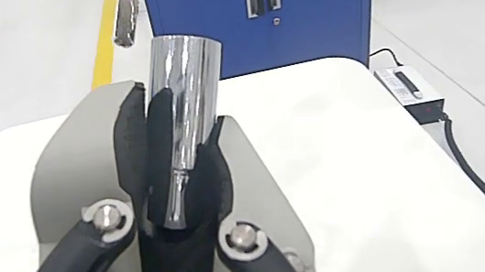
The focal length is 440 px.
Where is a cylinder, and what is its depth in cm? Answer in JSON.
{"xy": [187, 65], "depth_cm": 11.7}
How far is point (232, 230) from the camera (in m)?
0.091
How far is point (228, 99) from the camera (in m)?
0.653
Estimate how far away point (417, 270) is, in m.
0.367
